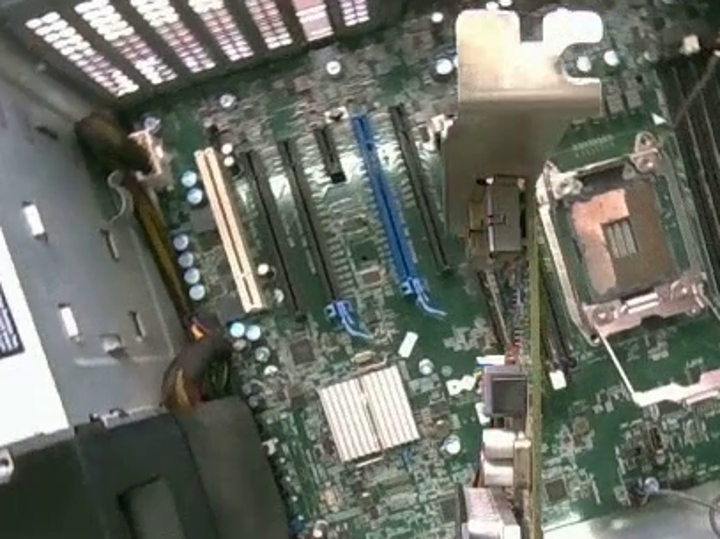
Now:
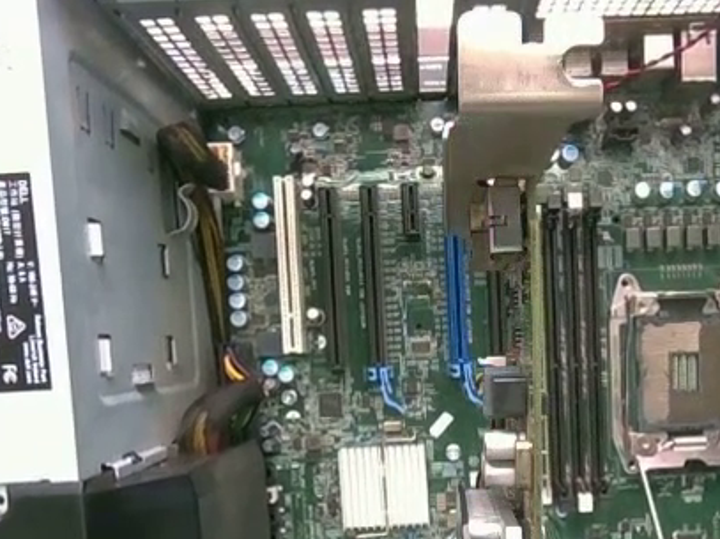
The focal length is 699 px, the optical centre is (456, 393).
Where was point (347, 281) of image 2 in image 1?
[288, 234]
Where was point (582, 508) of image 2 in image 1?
[557, 385]
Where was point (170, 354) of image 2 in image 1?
[138, 328]
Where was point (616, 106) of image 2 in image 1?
[492, 5]
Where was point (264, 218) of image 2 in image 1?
[197, 194]
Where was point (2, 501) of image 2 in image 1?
[7, 462]
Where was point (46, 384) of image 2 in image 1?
[19, 348]
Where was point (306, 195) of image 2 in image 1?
[229, 162]
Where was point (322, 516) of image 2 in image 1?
[321, 457]
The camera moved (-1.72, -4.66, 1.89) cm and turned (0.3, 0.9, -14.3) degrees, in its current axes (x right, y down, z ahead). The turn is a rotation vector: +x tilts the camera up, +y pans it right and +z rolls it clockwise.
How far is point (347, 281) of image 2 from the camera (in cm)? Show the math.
Match in image 1: (288, 234)
Lens distortion: small
With the camera's turn undone = (288, 234) rotated by (-0.3, -0.9, 14.3) degrees = (321, 199)
Disparity in y = 199 − 281 = -82 px
Pixels from centre = 199 − 393 = -194 px
Depth = (focal length × move down − pixels from centre × move ahead) ÷ disparity = (699 × (-4.66) − (-194) × 1.89) ÷ (-82) = (-3257.34 − (-366.66)) ÷ (-82) = -2890.68 ÷ (-82) = 35.3 cm
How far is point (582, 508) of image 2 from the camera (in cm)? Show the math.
Match in image 1: (557, 385)
Lens distortion: small
With the camera's turn undone = (557, 385) rotated by (-0.3, -0.9, 14.3) degrees = (544, 412)
Disparity in y = 412 − 508 = -96 px
Pixels from centre = 412 − 393 = 19 px
Depth = (focal length × move down − pixels from centre × move ahead) ÷ disparity = (699 × (-4.66) − 19 × 1.89) ÷ (-96) = (-3257.34 − 35.91) ÷ (-96) = -3293.25 ÷ (-96) = 34.3 cm
